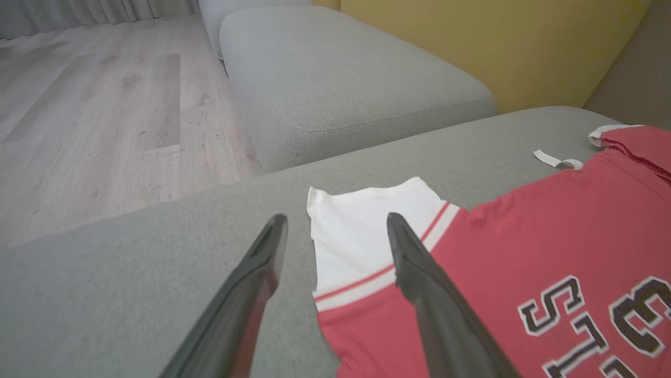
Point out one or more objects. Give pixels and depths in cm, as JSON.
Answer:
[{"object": "yellow wall", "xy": [498, 36], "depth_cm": 61.3}]

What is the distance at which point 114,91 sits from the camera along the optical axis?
1296mm

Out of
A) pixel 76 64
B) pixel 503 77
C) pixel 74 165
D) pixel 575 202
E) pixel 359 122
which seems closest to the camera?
pixel 575 202

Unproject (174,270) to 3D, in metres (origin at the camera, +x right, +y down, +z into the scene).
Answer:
(-0.139, 0.061, 0.217)

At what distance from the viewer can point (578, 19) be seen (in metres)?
0.486

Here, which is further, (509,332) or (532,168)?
(532,168)

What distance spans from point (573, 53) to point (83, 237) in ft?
2.976

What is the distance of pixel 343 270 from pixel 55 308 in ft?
0.774

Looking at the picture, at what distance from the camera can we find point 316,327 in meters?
0.183

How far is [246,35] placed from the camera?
2.715 ft

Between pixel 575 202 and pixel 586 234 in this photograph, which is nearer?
pixel 586 234

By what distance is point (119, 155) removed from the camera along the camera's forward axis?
0.924m

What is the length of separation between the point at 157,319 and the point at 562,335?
0.301 meters

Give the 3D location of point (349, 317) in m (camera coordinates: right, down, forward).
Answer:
(0.010, 0.085, 0.184)

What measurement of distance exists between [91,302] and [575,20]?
0.871 meters

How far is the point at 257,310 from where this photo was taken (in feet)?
0.236

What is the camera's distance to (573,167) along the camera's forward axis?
0.320 metres

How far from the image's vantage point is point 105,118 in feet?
3.627
